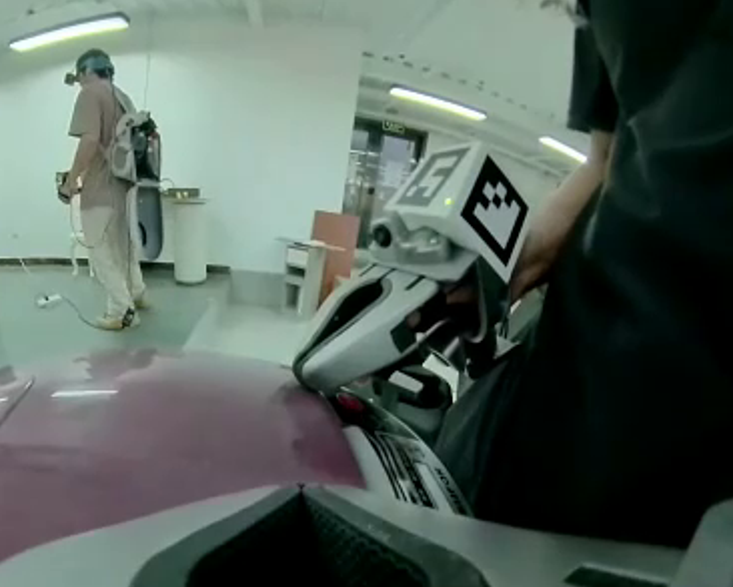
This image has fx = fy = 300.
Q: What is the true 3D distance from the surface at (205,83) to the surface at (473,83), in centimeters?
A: ~307.3 centimeters
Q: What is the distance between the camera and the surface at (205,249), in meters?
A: ~2.451 meters
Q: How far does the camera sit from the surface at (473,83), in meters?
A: ~3.500 meters
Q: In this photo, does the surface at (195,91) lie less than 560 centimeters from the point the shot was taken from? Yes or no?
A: yes
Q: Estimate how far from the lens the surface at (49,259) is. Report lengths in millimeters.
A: ~2182 millimeters
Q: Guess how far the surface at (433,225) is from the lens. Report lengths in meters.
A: ~0.198 meters
